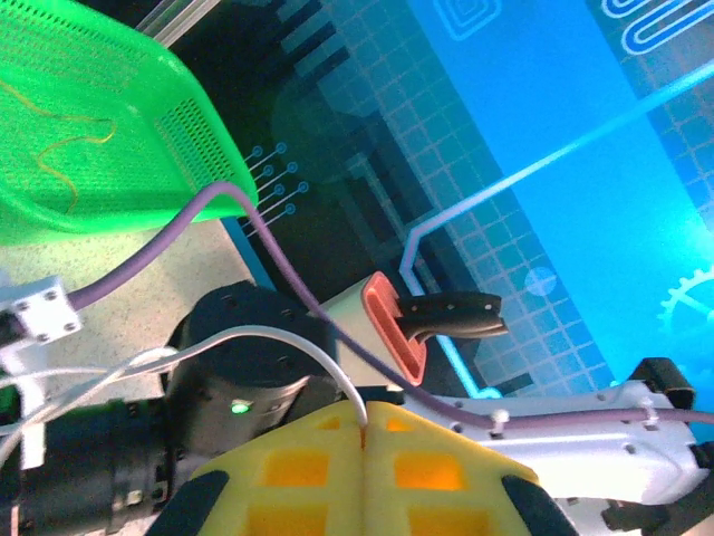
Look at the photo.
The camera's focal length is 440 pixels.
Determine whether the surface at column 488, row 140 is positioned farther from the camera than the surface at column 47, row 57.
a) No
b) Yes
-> b) Yes
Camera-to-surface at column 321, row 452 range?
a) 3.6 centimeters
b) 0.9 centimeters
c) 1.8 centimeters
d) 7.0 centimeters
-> d) 7.0 centimeters
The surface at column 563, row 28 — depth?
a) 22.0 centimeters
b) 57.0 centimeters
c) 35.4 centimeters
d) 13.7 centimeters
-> b) 57.0 centimeters
